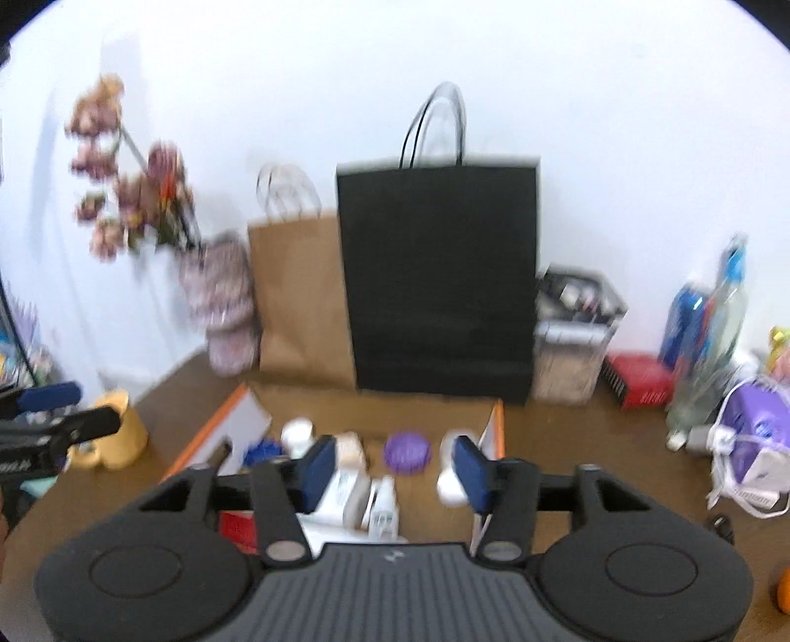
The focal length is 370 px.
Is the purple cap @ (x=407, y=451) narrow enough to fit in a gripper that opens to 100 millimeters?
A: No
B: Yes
B
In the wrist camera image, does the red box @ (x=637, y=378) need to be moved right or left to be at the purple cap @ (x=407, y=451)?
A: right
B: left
B
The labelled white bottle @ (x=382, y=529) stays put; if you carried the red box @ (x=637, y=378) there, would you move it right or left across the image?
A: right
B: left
B
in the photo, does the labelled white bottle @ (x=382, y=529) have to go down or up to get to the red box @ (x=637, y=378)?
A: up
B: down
A
